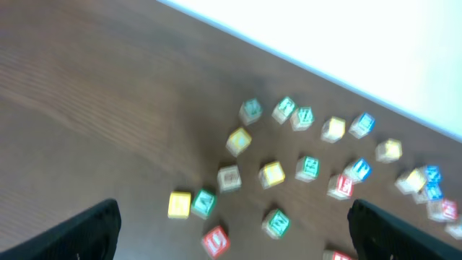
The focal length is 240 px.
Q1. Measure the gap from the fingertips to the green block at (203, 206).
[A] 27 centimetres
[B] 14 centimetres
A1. [A]

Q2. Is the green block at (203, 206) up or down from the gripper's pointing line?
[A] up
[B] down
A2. [B]

